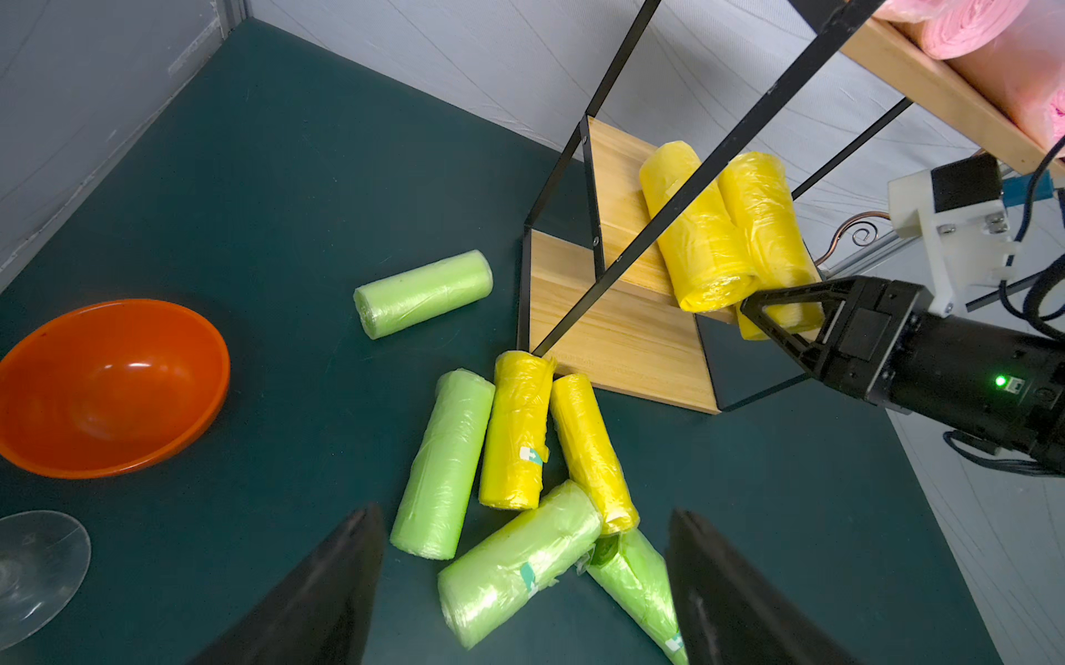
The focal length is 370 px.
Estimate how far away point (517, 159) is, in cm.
58.8
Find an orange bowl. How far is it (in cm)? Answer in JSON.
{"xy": [116, 377], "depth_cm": 26.3}
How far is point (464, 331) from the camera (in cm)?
41.3
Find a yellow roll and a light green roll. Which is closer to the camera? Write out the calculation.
Yellow roll: pixel (516, 449), depth ≈ 32.7 cm
Light green roll: pixel (412, 296), depth ≈ 36.2 cm
Compare the depths: 32.7 < 36.2
Closer to the camera: yellow roll
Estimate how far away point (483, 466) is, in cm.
33.2
